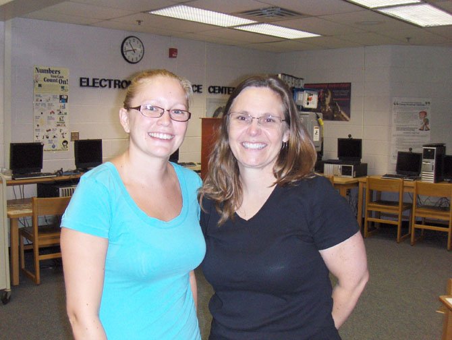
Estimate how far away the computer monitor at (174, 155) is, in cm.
687.1
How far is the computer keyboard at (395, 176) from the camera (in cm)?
699.6
